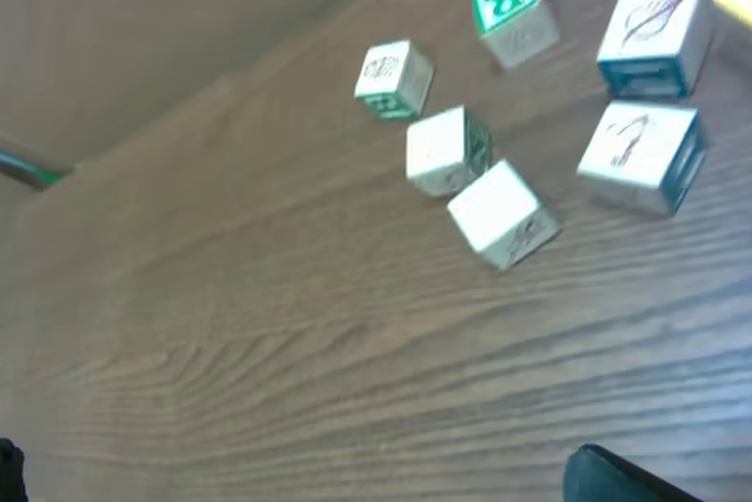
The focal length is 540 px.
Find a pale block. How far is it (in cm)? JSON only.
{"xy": [447, 160], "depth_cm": 25.3}
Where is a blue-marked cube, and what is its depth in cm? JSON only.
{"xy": [399, 69], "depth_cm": 29.5}
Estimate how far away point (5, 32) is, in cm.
51.6
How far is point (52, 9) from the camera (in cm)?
47.1
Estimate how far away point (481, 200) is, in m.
0.233
